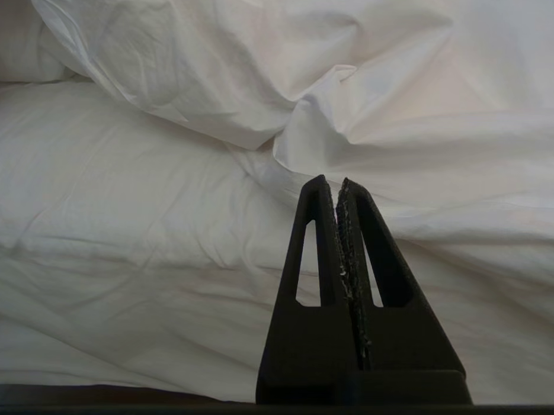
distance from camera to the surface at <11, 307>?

around 37.5 cm

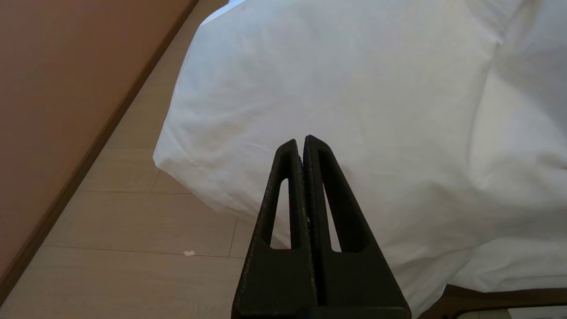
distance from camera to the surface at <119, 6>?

around 128.3 cm

